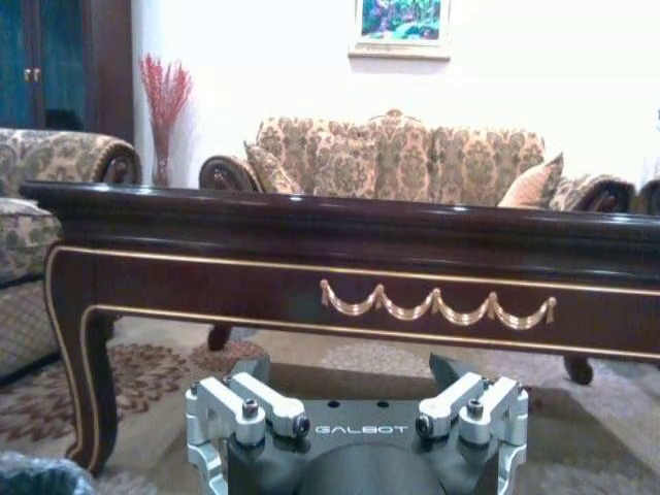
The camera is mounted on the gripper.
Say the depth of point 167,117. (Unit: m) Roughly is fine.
2.55 meters

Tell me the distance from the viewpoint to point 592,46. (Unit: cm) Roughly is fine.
238 centimeters

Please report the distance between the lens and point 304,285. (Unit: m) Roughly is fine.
0.67 meters

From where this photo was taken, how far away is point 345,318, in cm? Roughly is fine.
66 centimeters

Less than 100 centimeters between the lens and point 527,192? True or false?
False

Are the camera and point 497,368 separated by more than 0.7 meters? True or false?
True

